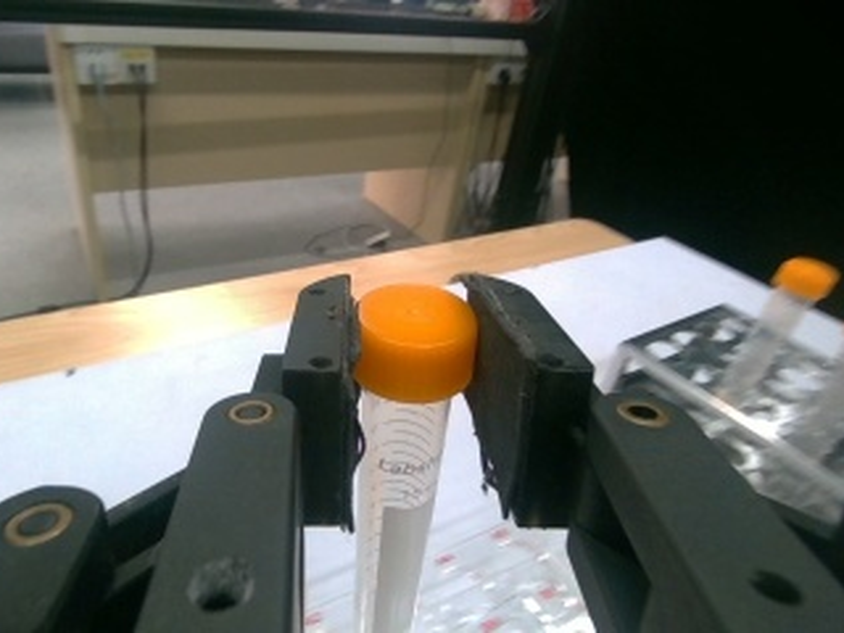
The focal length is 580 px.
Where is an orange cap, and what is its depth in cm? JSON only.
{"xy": [415, 365], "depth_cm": 9.4}
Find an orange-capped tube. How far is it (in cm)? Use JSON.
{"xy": [418, 328], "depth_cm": 9.9}
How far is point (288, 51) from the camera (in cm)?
144.6
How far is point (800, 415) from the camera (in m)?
0.266
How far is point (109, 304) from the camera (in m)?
0.449
